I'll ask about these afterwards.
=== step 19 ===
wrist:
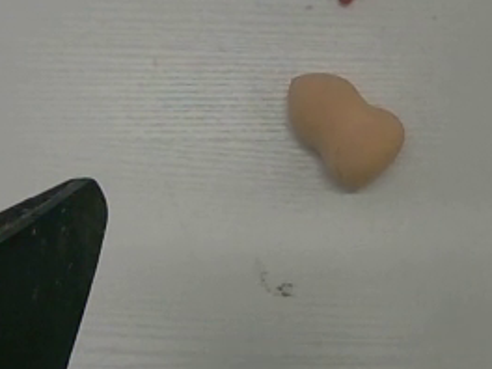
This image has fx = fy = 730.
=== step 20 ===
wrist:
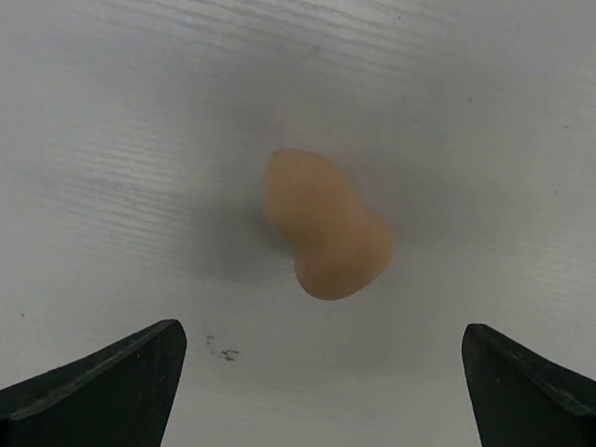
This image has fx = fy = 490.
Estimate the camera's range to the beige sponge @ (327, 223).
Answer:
164 mm
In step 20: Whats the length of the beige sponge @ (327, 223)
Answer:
55 mm
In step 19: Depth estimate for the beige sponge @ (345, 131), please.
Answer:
306 mm
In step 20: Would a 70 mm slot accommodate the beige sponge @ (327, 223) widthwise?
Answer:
Yes
